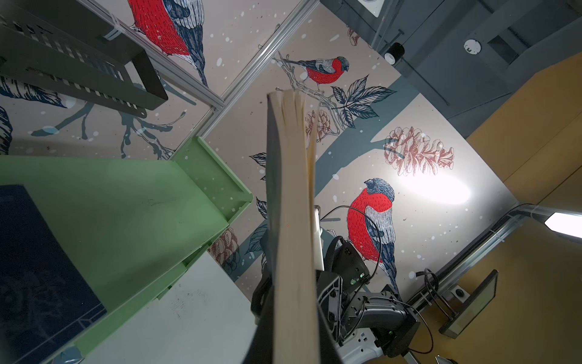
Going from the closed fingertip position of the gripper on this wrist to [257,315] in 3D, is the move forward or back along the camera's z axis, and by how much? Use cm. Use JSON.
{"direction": "forward", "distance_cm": 10.8}

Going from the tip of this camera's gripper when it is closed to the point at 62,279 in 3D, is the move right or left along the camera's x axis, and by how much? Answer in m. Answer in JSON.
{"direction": "left", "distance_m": 0.191}

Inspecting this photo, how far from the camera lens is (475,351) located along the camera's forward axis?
76.0cm

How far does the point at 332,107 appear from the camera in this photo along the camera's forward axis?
0.758 meters

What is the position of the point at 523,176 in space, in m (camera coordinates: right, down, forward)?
(0.980, -0.001, 0.858)

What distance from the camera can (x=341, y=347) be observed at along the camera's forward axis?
19.02 inches

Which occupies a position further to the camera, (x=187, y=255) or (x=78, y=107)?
(x=78, y=107)

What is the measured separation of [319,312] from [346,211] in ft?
2.381

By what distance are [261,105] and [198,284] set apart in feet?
2.067

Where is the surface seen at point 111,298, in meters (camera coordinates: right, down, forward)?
(-0.176, 0.112, 0.202)

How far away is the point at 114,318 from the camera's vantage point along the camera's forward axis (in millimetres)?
318

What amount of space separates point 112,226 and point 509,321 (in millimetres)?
1206

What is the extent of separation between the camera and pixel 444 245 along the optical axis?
2.425ft

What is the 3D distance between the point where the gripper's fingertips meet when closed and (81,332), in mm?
196

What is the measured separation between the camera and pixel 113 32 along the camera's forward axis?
36.0 cm

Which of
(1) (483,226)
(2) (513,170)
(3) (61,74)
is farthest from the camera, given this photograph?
(2) (513,170)

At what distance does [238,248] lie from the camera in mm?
841

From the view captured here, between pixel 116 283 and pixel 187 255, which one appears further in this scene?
pixel 187 255

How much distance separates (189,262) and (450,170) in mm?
852

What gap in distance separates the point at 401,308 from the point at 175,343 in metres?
0.527

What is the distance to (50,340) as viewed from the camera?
14.8 centimetres

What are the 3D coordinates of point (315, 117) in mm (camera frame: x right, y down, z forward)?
(96, -211, 769)

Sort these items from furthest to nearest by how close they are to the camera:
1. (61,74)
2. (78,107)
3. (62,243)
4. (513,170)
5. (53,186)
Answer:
(513,170) → (78,107) → (61,74) → (53,186) → (62,243)

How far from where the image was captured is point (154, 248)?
27.6cm

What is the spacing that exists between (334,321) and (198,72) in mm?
694

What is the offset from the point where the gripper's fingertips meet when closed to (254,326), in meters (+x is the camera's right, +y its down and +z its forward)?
(-0.121, 0.429, 0.612)

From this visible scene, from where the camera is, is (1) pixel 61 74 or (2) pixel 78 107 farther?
(2) pixel 78 107
